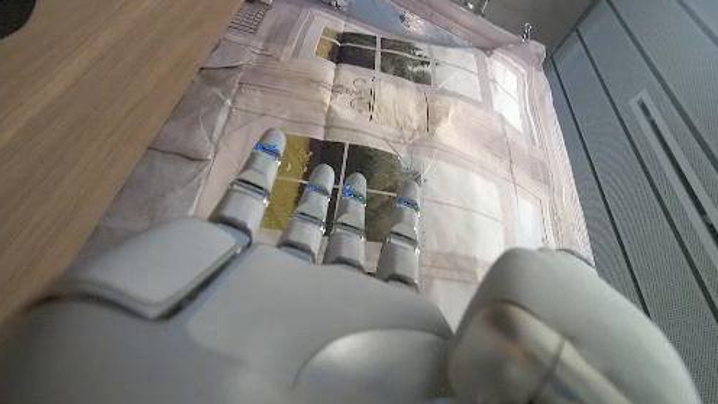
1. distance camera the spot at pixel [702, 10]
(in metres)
Roughly 1.189 m.
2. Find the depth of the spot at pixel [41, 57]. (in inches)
Roughly 10.1 in.
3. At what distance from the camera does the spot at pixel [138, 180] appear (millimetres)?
Roughly 445 mm.
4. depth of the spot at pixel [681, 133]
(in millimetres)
Roughly 1163 mm.
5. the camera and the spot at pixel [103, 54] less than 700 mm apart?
Yep.
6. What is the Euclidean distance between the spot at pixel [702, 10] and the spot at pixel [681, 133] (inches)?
Roughly 19.8 in.
